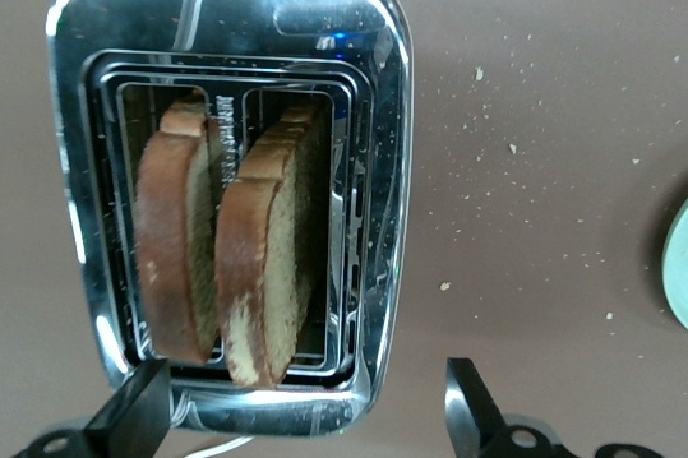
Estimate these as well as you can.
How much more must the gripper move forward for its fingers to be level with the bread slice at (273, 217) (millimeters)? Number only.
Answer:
29
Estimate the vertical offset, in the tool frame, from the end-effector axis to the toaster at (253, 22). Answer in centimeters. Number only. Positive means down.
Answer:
-12.1
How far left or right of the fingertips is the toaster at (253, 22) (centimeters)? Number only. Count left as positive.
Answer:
2.3
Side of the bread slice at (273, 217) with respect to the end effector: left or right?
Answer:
left
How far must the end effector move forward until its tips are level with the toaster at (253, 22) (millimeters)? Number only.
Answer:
35
